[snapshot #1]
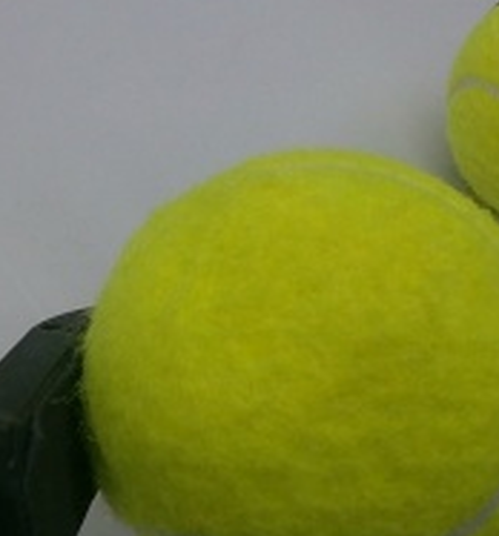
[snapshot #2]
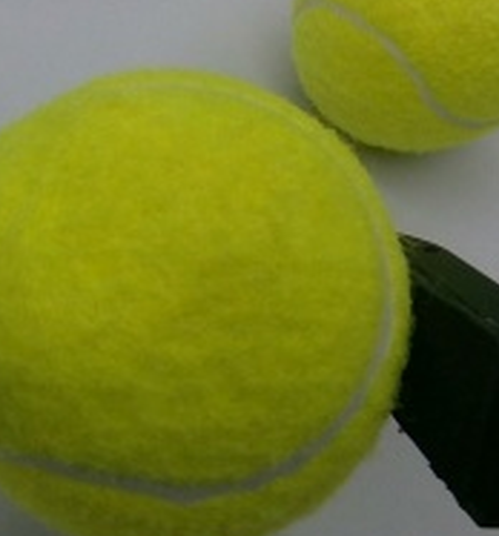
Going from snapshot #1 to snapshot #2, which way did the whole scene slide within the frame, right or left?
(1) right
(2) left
2

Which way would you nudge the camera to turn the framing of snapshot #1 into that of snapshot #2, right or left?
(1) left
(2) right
2

